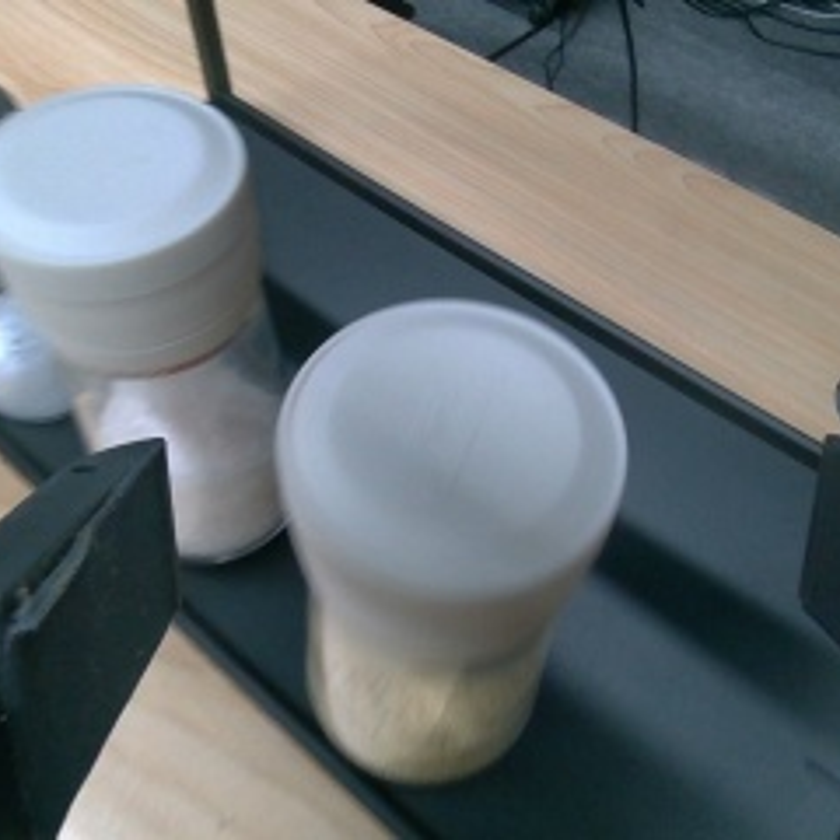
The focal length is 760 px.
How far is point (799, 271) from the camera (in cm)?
34.5
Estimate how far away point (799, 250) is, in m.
0.353
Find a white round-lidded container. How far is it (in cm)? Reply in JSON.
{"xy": [103, 187], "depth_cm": 14.6}
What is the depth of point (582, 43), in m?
1.572
